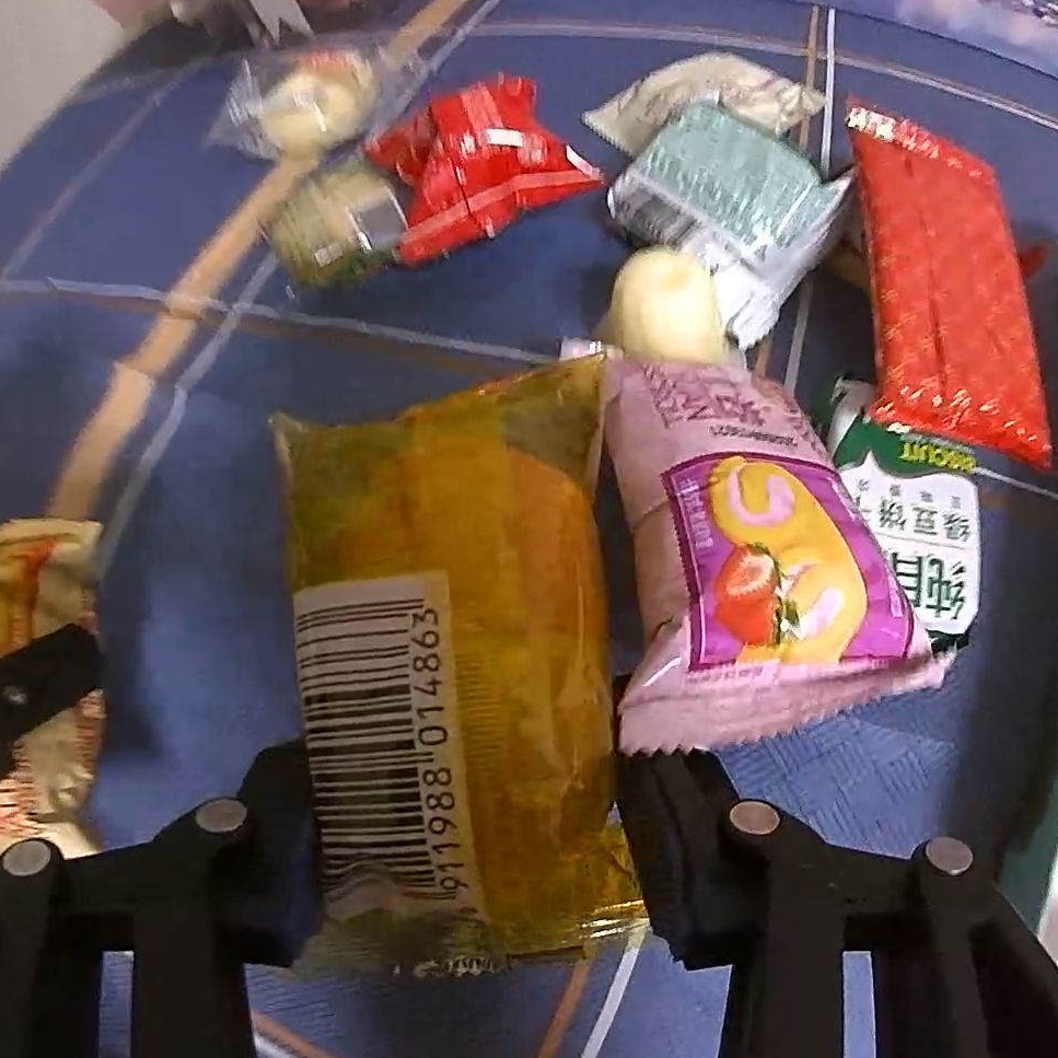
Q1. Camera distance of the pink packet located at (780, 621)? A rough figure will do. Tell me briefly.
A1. Around 97 millimeters.

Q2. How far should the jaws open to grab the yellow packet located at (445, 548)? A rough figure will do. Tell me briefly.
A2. Something like 43 millimeters.

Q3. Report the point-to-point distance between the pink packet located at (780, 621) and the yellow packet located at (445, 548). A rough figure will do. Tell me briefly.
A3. About 54 millimeters.

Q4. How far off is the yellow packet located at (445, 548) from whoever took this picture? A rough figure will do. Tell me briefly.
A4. Around 90 millimeters.

